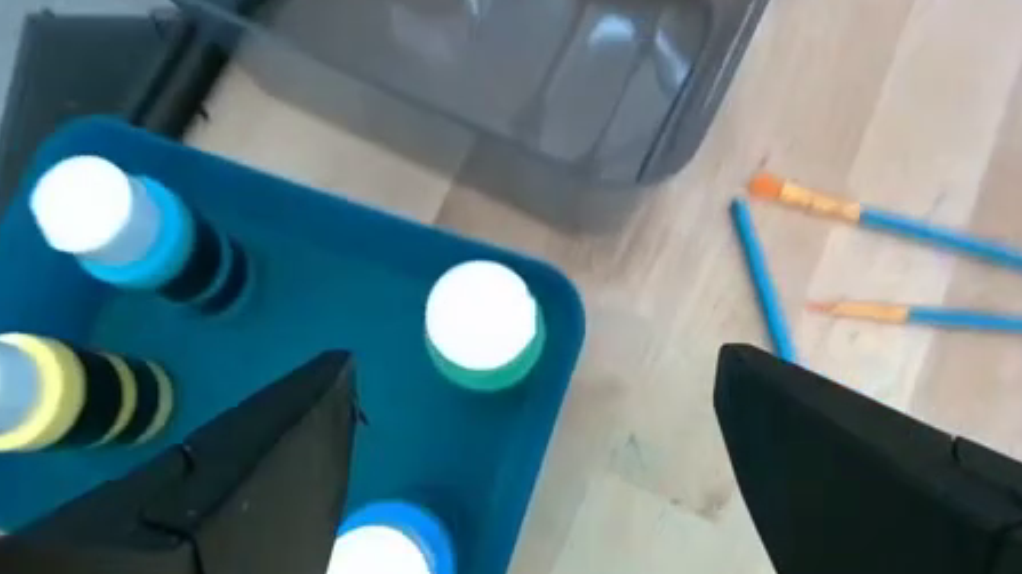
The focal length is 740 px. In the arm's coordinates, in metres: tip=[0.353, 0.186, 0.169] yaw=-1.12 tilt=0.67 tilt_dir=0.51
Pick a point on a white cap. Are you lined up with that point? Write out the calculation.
White cap: pixel (481, 300)
Where the gripper would land if lowered straight down: (518, 434)
Error right in the image ≈ -0.009 m
Error up in the image ≈ 0.028 m
Image right, in the arm's axes = (cos(yaw), sin(yaw)) = (cos(-1.12), sin(-1.12)) = (0.436, -0.900)
Image up, in the arm's axes = (-sin(yaw), cos(yaw)) = (0.900, 0.436)
Move = error right * image right + error up * image up = -0.009 * (0.436, -0.900) + 0.028 * (0.900, 0.436) = (0.021, 0.020) m
Goal = tip + move = (0.353, 0.186) + (0.021, 0.020) = (0.374, 0.206) m
Length of the move = sqrt(0.021^2 + 0.020^2) = 0.029 m
Lined up (within 0.02 m)? 0.029 >= 0.02, so no
